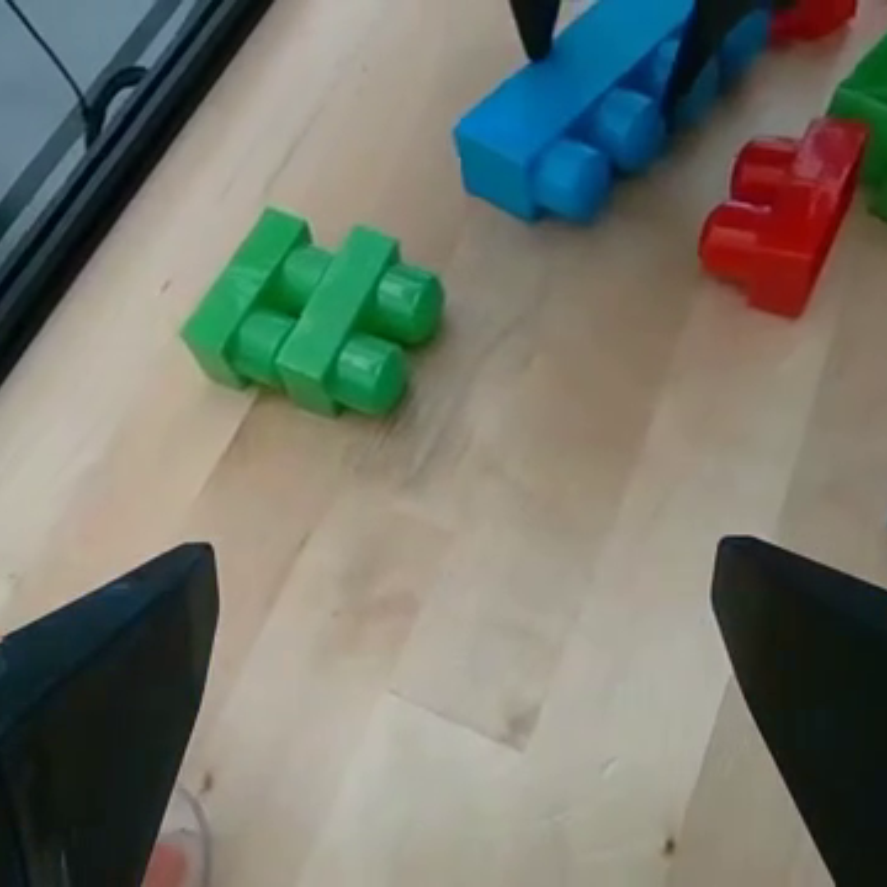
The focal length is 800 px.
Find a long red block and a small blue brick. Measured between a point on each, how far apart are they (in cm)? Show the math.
Long red block: at (767, 235), depth: about 26.7 cm
Small blue brick: at (565, 126), depth: about 29.0 cm
Difference in the image plane: about 7.8 cm
Depth difference = 29.0 - 26.7 = 2.3 cm
Distance = sqrt(difference in the image plane^2 + depth difference^2) = sqrt(7.8^2 + 2.3^2) = 8.1 cm
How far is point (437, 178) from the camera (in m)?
0.343
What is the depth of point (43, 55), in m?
1.934
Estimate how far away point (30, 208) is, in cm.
169.0
